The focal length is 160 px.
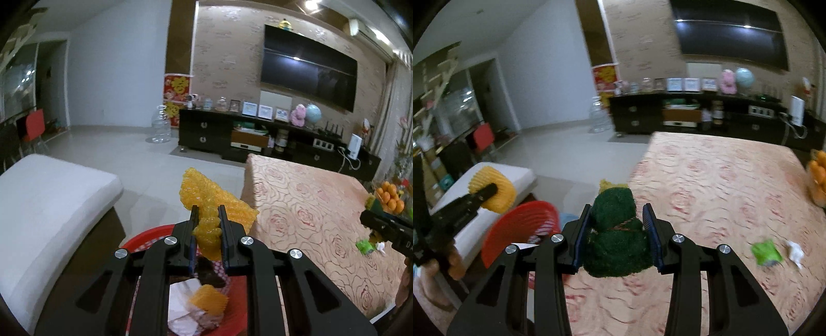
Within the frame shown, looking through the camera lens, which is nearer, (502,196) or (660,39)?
(502,196)

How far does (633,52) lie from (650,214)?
185.7cm

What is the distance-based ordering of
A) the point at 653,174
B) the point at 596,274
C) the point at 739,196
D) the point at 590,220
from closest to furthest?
1. the point at 596,274
2. the point at 590,220
3. the point at 739,196
4. the point at 653,174

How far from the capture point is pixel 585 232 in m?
0.088

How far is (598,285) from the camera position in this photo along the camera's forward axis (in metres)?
0.218

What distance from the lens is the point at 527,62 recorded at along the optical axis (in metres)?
1.978

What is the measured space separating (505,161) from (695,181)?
2.530 m

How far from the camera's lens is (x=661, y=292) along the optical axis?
189mm

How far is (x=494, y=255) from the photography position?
0.238 m

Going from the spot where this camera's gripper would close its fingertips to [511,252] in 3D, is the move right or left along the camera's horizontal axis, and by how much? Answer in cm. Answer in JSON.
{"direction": "left", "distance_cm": 5.4}

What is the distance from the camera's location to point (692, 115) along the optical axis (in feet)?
4.026

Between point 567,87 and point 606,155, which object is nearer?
point 606,155

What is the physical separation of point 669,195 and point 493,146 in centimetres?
311.0

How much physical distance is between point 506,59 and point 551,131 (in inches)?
80.50

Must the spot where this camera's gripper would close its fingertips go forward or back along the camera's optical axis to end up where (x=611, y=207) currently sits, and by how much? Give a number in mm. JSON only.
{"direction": "back", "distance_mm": 27}

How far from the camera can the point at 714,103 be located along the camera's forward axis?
1.155 metres

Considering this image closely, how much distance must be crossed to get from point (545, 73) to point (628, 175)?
7.132 ft

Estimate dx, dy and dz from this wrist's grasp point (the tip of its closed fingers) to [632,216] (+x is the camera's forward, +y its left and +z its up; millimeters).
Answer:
(-26, -8, 6)

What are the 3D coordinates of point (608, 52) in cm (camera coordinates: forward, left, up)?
(147.5, 11.3, 137.0)

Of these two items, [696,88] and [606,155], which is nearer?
[696,88]

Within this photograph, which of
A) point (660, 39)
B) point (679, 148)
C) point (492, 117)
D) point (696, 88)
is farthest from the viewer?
point (492, 117)

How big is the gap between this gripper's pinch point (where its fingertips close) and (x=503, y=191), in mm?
179

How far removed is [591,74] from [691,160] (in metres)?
1.860

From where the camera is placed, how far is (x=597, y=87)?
181.6cm

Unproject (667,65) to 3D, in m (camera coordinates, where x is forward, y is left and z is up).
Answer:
(1.349, -0.520, 1.101)

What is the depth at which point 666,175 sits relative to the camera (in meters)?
0.419

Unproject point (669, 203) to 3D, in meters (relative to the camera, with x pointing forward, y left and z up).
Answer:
(0.338, -0.116, -0.075)
